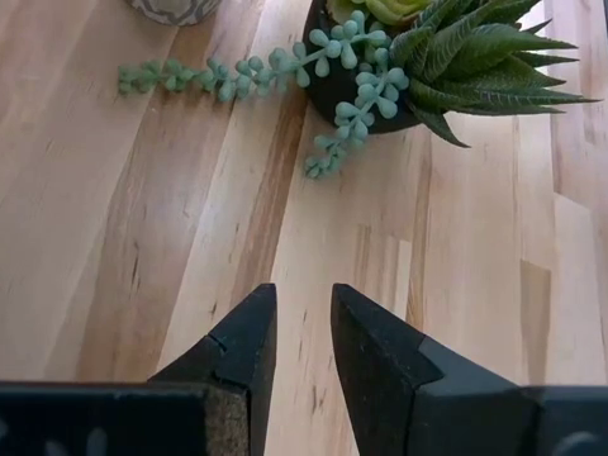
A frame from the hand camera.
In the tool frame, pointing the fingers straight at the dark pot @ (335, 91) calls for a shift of 2.3 cm to the right and 5.1 cm up.
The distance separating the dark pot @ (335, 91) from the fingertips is 14.5 cm.
